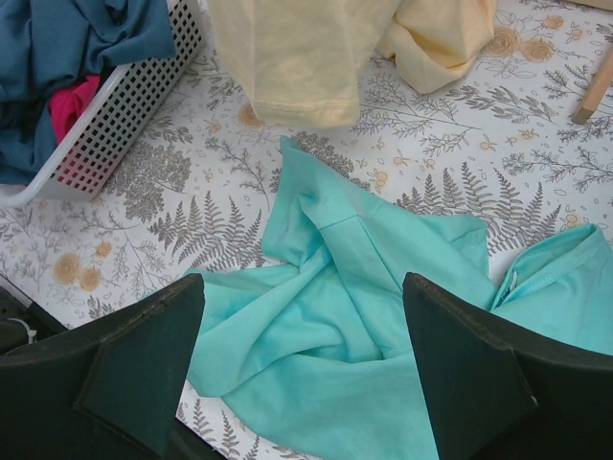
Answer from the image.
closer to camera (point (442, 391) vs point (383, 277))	point (442, 391)
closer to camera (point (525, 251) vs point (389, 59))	point (525, 251)
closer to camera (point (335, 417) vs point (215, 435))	point (335, 417)
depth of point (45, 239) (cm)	48.9
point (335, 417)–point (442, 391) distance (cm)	23.8
